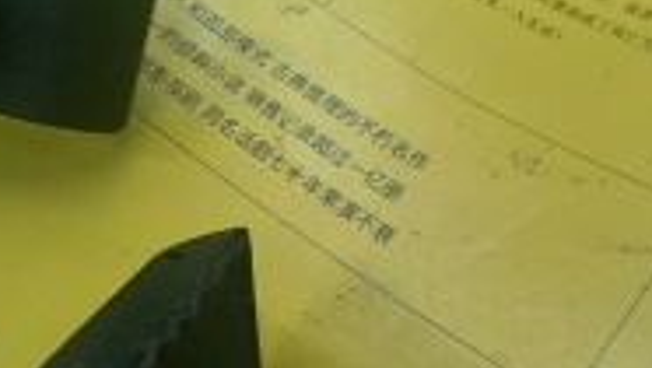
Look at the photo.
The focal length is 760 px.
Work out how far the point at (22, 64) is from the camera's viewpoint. The point at (22, 64) is at a depth of 11.0 cm.
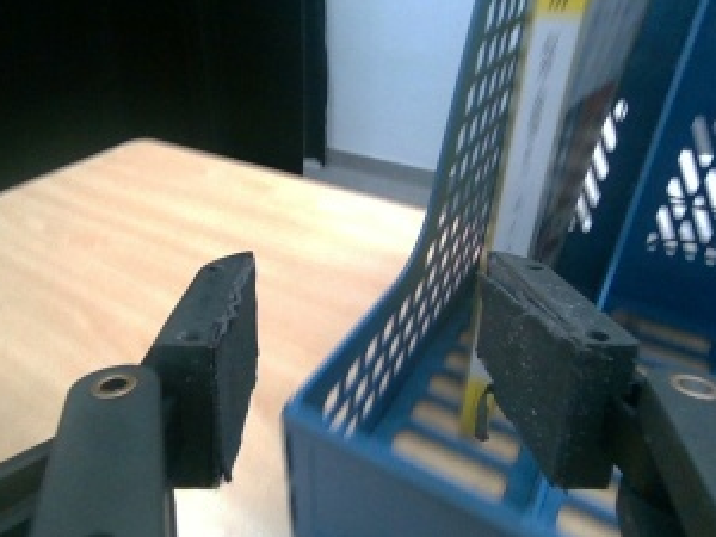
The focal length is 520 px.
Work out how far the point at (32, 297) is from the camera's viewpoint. The point at (32, 297) is at a depth of 37.0 cm.
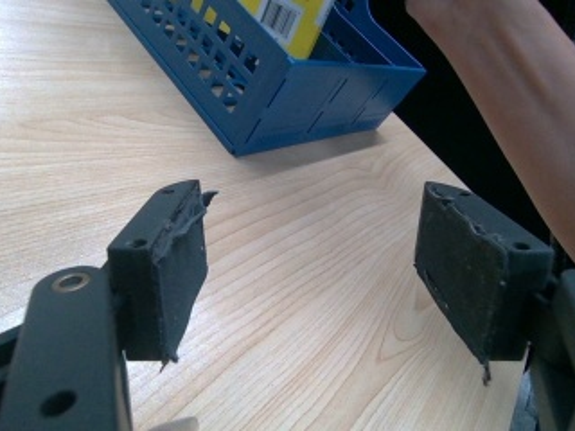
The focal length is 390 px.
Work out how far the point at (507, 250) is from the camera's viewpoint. The point at (507, 250) is at a depth of 7.3 cm.
